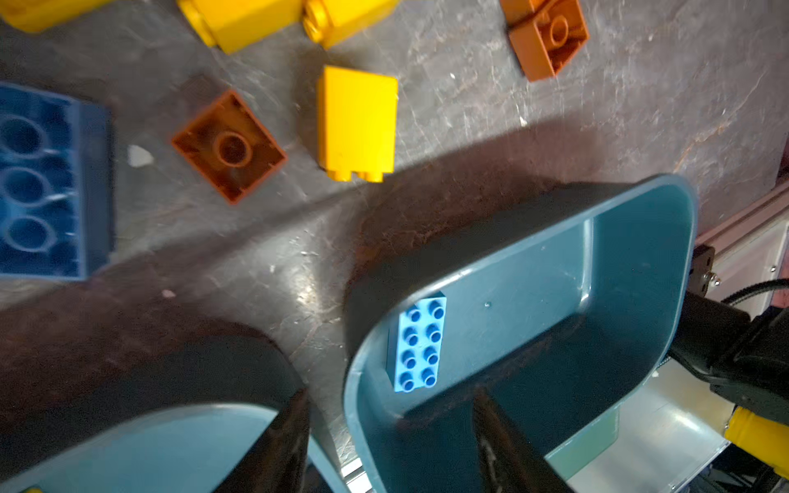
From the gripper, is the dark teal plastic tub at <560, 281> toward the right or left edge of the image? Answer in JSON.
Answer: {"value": "right"}
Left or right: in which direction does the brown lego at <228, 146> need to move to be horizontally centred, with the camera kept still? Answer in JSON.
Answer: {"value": "right"}
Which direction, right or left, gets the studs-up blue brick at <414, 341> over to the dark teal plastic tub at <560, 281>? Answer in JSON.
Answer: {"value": "right"}
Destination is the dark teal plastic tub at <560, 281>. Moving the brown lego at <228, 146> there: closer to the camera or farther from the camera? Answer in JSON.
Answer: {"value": "farther"}
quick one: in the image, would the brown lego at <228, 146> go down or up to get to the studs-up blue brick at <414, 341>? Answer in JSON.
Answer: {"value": "down"}
